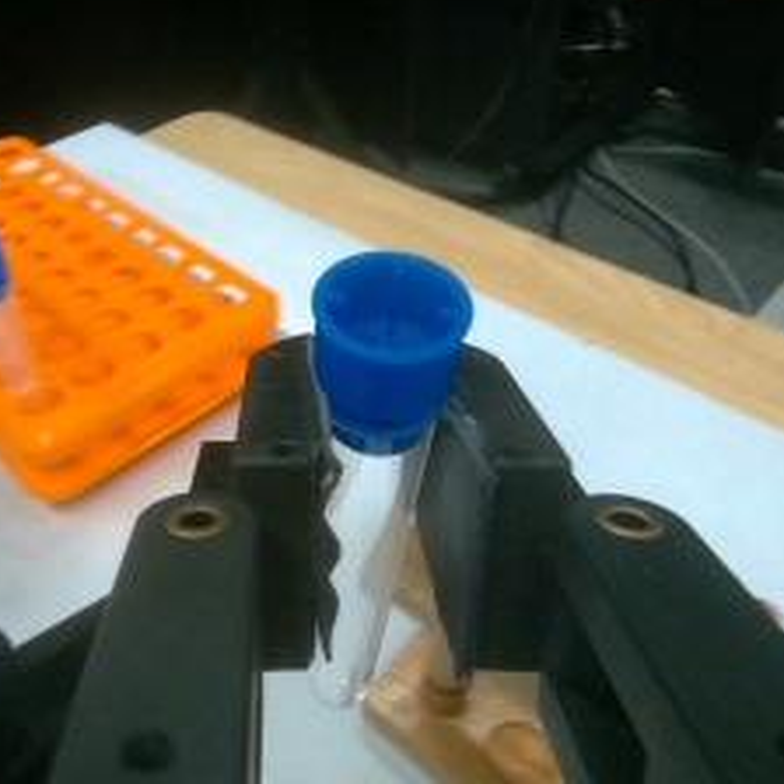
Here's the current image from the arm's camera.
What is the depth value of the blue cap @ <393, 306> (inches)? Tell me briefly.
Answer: The blue cap @ <393, 306> lies at roughly 3.2 in from the camera.
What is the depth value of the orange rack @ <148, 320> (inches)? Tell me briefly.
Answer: The orange rack @ <148, 320> lies at roughly 12.5 in from the camera.
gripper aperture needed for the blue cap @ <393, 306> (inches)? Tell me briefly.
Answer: From the image, the width of the blue cap @ <393, 306> is estimated at 0.6 in.
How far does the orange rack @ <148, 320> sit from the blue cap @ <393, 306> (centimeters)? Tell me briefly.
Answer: The distance from the blue cap @ <393, 306> to the orange rack @ <148, 320> is 24.5 cm.
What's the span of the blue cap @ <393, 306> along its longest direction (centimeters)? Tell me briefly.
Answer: Along its longest axis, the blue cap @ <393, 306> measures 2.1 cm.
